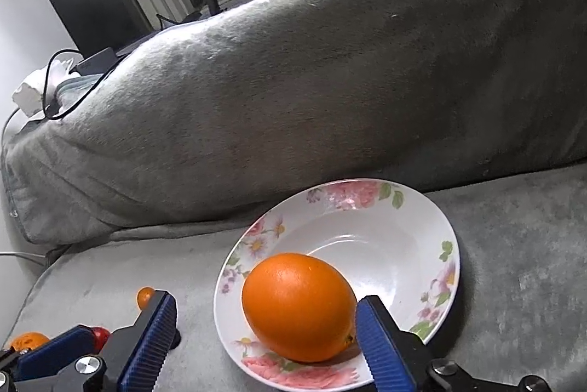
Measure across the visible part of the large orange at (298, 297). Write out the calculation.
Real size ≈ 6.7 cm
Opposite edges: (295, 362), (301, 253)
Size in pixels = √((301 - 295)² + (362 - 253)²) = 109 px
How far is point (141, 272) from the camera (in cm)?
37.4
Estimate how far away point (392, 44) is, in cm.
20.2
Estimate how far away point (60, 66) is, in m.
0.368
